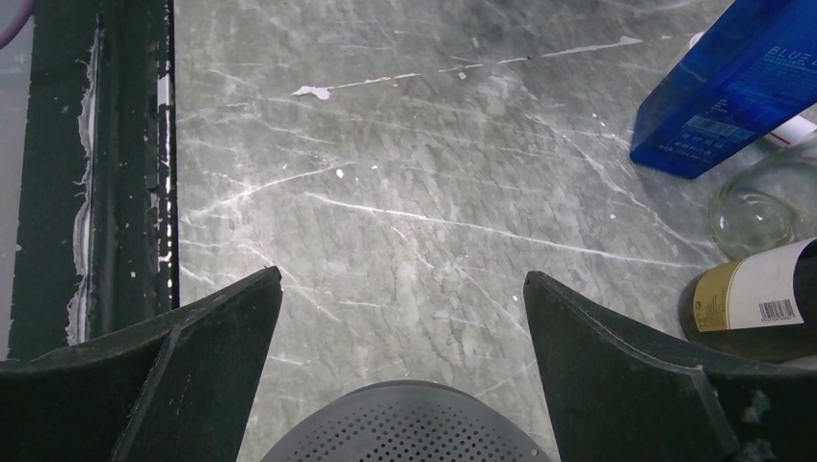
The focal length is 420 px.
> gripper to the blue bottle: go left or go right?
Right!
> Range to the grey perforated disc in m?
0.230 meters or so.
